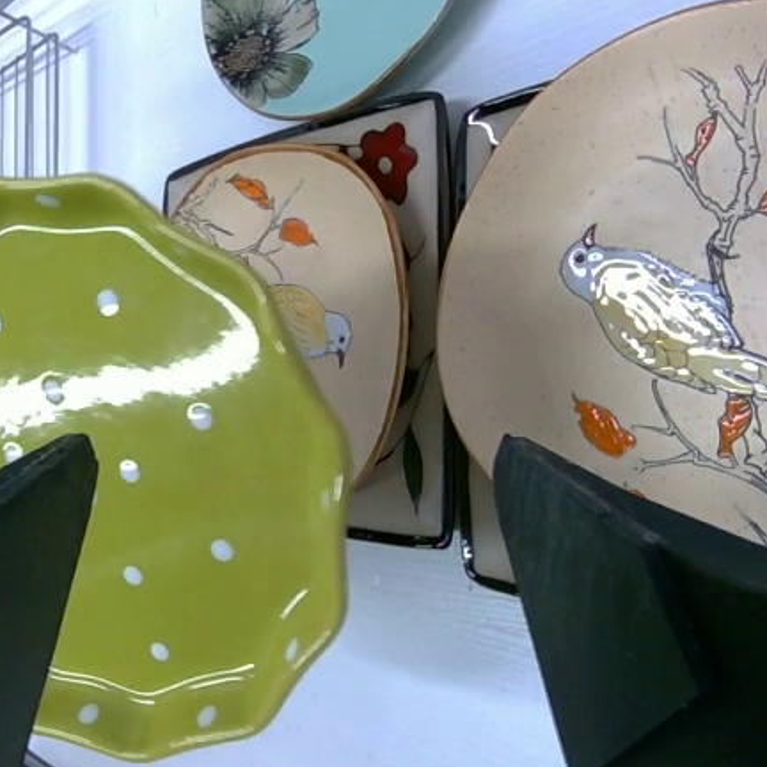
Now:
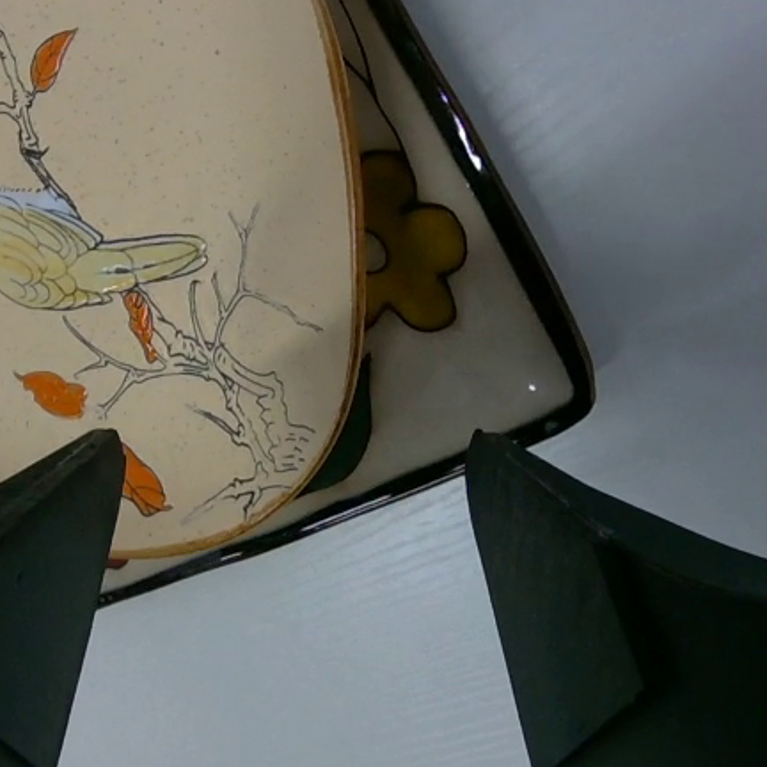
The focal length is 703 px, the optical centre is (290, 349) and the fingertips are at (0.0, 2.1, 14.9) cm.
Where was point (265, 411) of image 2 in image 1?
out of view
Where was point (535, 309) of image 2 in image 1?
out of view
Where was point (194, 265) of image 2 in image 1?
out of view
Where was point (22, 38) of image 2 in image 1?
out of view
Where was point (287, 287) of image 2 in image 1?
out of view
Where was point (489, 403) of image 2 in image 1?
out of view
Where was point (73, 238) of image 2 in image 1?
[711, 331]
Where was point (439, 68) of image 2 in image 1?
out of view
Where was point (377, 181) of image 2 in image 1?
out of view
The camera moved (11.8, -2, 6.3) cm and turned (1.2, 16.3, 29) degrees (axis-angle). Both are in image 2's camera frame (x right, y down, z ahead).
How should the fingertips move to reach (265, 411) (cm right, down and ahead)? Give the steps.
Match in image 1: out of view, so can't triangulate
Depth by eye ≈ 18.8 cm
Right of the camera = (x - centre x) × depth / focal length = (265 - 290) × 18.8 / 703 = -0.7 cm
Down from the camera = (y - centre y) × depth / focal length = (411 - 349) × 18.8 / 703 = 1.7 cm
Offset = (right, down, depth) - fingertips = (-0.7, 1.7, 18.8) - (0.0, 2.1, 14.9) = (-0.7, -0.4, 3.9) cm
Would the fingertips close on that exact spot? no
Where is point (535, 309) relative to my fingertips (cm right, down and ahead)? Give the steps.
Match in image 1: out of view, so can't triangulate
Depth by eye ≈ 16.2 cm
Right of the camera = (x - centre x) × depth / focal length = (535 - 290) × 16.2 / 703 = 5.6 cm
Down from the camera = (y - centre y) × depth / focal length = (309 - 349) × 16.2 / 703 = -0.9 cm
Offset = (right, down, depth) - fingertips = (5.6, -0.9, 16.2) - (0.0, 2.1, 14.9) = (5.6, -3.0, 1.3) cm
Would the fingertips close on that exact spot? no
